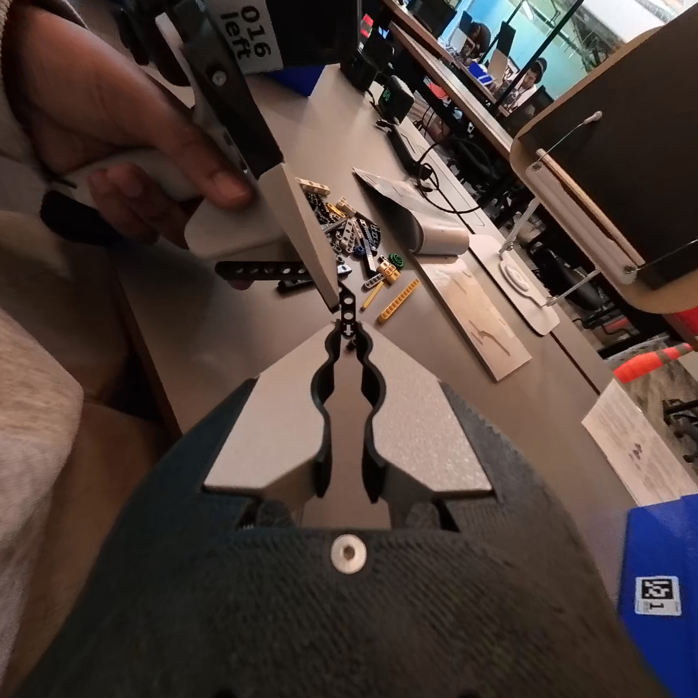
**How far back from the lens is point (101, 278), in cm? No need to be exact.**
Somewhere near 17 centimetres.

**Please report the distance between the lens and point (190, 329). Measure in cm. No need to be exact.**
Approximately 18 centimetres.

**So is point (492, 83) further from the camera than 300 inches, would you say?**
No

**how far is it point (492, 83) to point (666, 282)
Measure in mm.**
About 4762 millimetres.

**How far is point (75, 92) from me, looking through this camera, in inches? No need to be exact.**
It's 5 inches away.

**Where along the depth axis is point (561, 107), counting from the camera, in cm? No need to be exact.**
42 centimetres from the camera.

